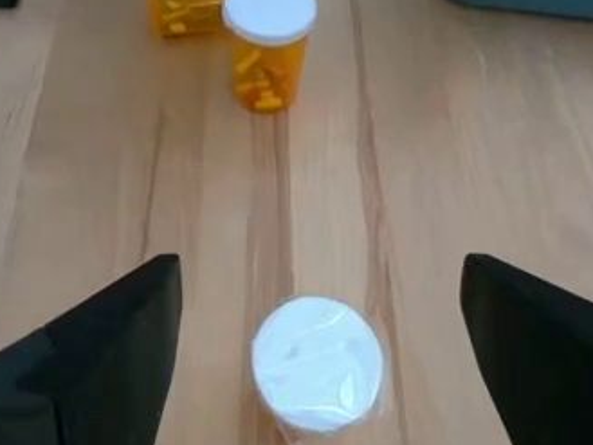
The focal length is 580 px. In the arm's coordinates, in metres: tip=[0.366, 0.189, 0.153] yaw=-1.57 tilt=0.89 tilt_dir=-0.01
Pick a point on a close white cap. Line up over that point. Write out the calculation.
Close white cap: at (319, 364)
Spot straight below the gripper: (291, 379)
Gap right in the image ≈ 0.010 m
Gap up in the image ≈ 0.005 m
Image right, in the arm's axes = (cos(yaw), sin(yaw)) = (cos(-1.57), sin(-1.57)) = (0.001, -1.000)
Image up, in the arm's axes = (-sin(yaw), cos(yaw)) = (1.000, 0.001)
Move = gap right × image right + gap up × image up = 0.010 × (0.001, -1.000) + 0.005 × (1.000, 0.001) = (0.005, -0.010) m
New position = tip + move = (0.366, 0.189) + (0.005, -0.010) = (0.371, 0.179) m
Distance to move = √(0.005² + (-0.010)²) = 0.011 m
Already lined up (within 0.02 m)? 0.011 < 0.02, so yes
